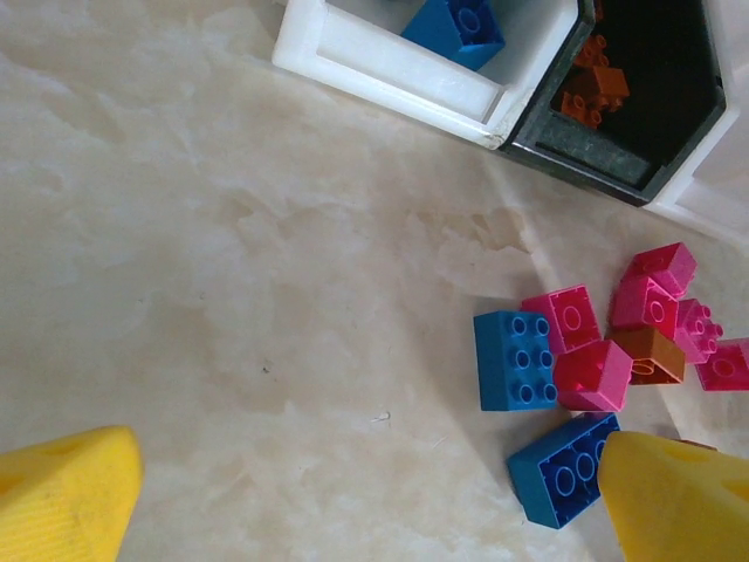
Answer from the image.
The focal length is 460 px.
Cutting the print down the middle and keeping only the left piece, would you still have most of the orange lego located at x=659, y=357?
no
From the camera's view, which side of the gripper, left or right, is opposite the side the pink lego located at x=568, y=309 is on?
left
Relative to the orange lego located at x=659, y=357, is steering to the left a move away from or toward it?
away from
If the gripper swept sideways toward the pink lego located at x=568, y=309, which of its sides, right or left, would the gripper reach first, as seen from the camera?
left
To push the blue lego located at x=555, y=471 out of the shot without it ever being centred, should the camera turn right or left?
left
